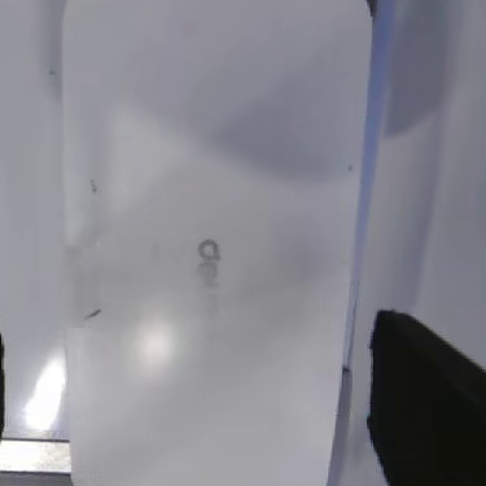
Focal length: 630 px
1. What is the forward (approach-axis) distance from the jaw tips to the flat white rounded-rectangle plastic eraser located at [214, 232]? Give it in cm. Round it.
2 cm
